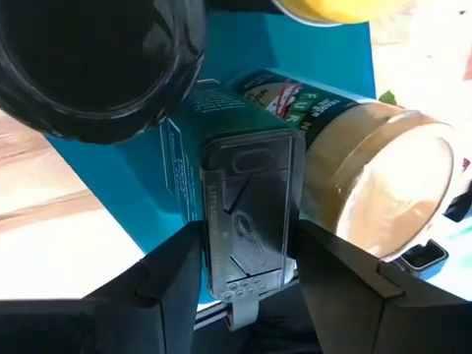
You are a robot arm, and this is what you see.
How far are the gripper fingertips from the yellow lid at pixel [353, 15]? No need to be exact.
71mm
